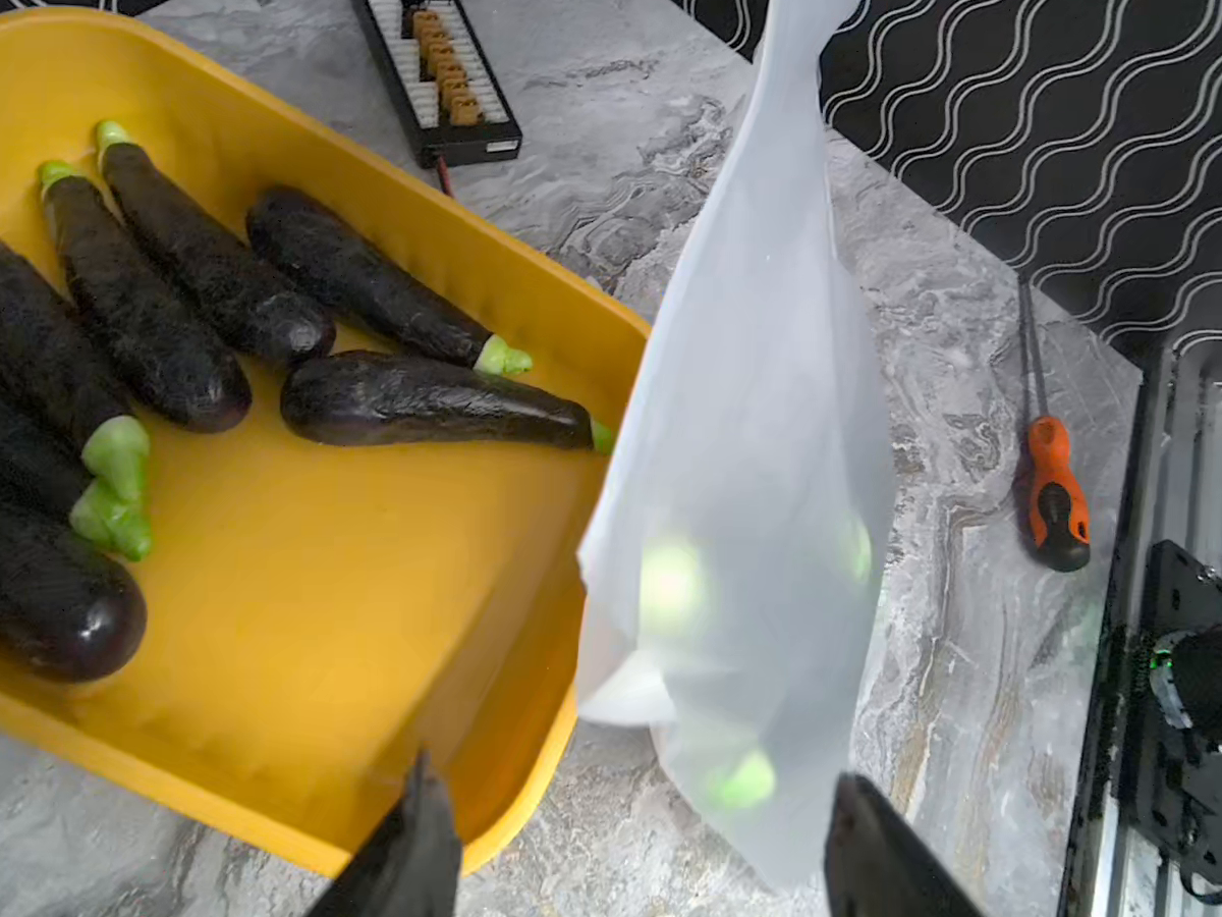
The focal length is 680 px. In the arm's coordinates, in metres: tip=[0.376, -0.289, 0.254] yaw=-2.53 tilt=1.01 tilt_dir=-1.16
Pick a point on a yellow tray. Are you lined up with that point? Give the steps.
Yellow tray: at (318, 614)
Going straight down, the gripper lands at: (495, 829)
Error right in the picture ~ -0.079 m
Error up in the picture ~ 0.080 m
Picture right, in the arm's axes = (cos(yaw), sin(yaw)) = (cos(-2.53), sin(-2.53)) = (-0.819, -0.574)
Picture up, in the arm's axes = (-sin(yaw), cos(yaw)) = (0.574, -0.819)
Move = error right * picture right + error up * picture up = -0.079 * (-0.819, -0.574) + 0.080 * (0.574, -0.819) = (0.111, -0.020) m
New position = tip + move = (0.376, -0.289) + (0.111, -0.020) = (0.487, -0.309) m
Length of the move = sqrt(0.111**2 + (-0.020)**2) = 0.113 m
Lined up (within 0.02 m)? 0.113 >= 0.02, so no
